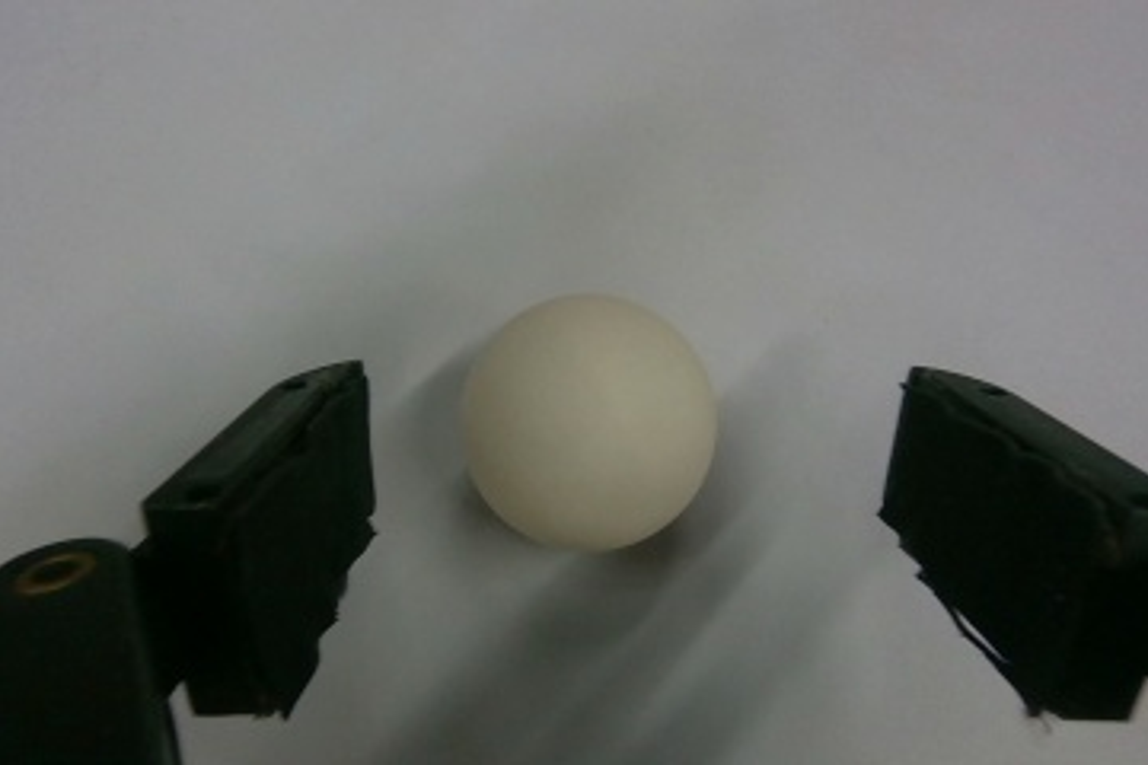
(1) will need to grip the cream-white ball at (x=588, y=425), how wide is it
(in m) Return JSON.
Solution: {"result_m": 0.038}
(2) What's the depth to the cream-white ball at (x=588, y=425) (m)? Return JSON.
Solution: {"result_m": 0.096}
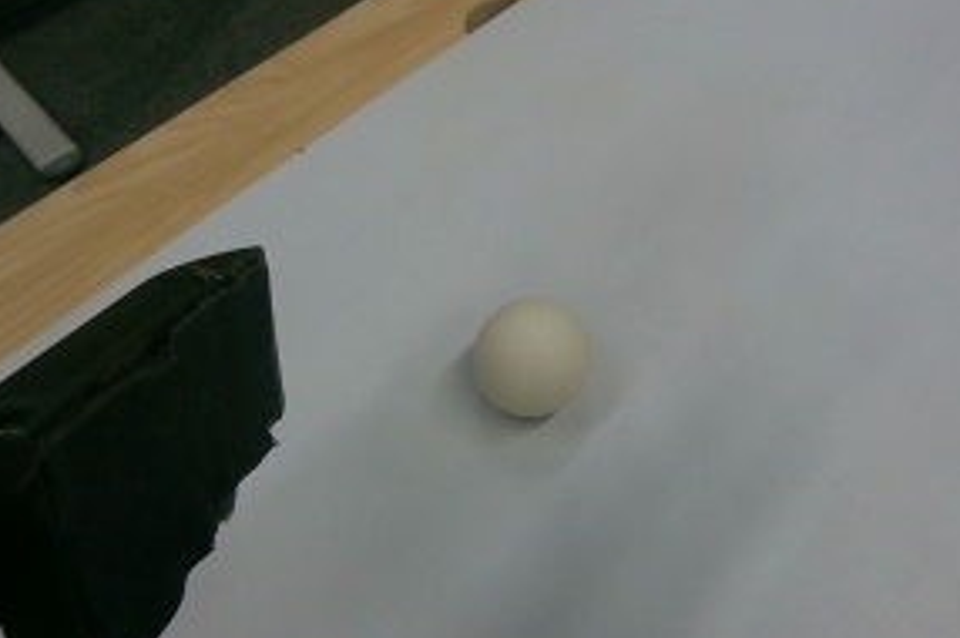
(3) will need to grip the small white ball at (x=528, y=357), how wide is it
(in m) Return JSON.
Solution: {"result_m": 0.043}
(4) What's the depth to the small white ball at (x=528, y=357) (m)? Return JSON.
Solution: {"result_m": 0.237}
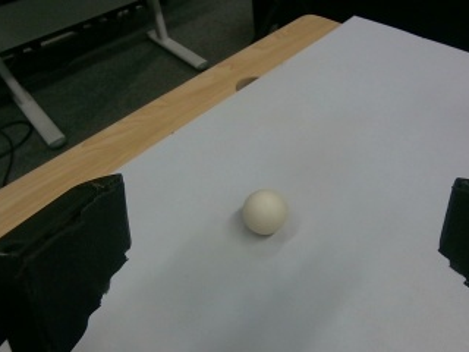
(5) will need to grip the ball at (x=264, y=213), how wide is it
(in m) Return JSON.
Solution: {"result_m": 0.042}
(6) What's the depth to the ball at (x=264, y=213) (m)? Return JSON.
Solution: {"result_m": 0.271}
